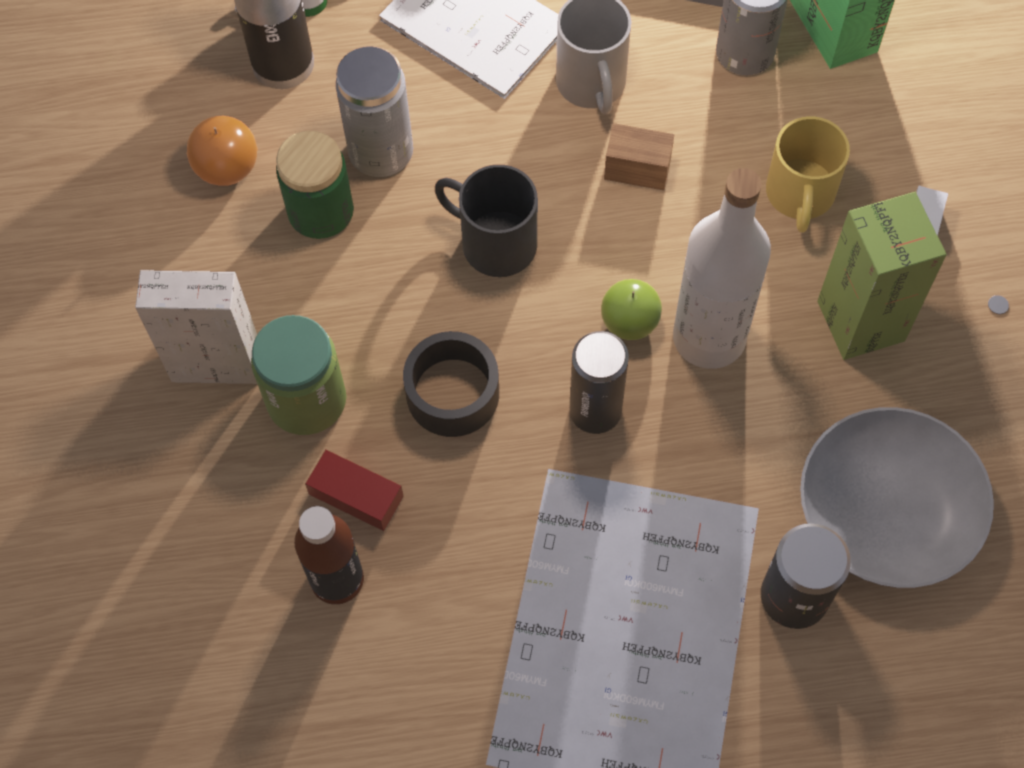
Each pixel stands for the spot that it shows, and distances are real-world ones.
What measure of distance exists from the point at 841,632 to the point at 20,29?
111.5 centimetres

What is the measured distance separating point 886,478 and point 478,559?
40.9 cm

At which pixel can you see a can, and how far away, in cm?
(805, 576), 145.1 cm

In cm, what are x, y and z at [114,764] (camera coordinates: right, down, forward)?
(-36.7, 35.1, 151.3)

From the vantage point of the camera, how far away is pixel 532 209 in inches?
64.48

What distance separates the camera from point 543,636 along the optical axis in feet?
5.107

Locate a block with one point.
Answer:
[354,490]

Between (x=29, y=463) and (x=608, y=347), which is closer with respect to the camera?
(x=608, y=347)

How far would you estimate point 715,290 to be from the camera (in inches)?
59.63

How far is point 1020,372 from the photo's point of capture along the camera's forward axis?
1.662 m

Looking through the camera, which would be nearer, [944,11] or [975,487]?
[975,487]

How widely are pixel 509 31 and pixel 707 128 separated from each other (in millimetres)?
248

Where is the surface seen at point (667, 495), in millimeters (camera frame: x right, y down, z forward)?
(153, 110, 1613)

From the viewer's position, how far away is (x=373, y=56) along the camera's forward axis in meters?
1.649

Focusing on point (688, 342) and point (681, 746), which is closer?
point (681, 746)

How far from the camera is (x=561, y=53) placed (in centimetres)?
173.8

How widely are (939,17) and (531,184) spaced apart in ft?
1.776

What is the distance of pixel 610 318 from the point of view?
1.646 metres

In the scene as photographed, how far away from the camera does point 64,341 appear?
1689mm
